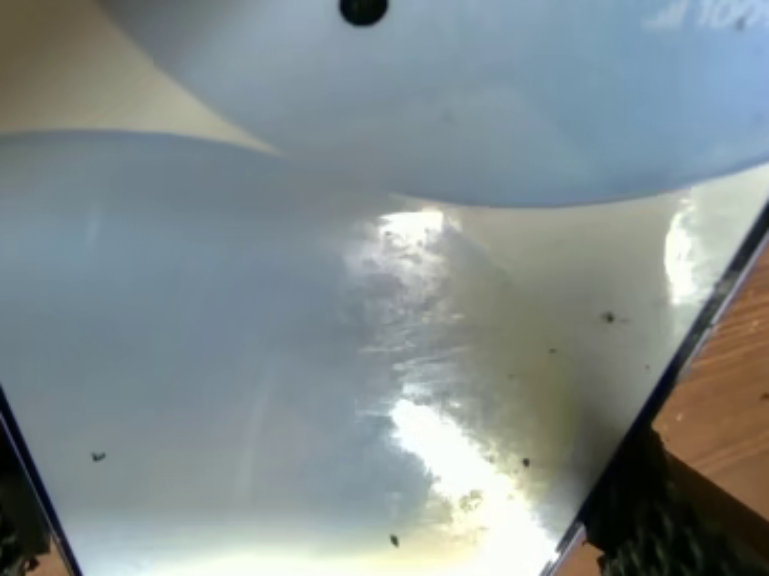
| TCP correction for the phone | Right: 0.006 metres, up: 0.050 metres |
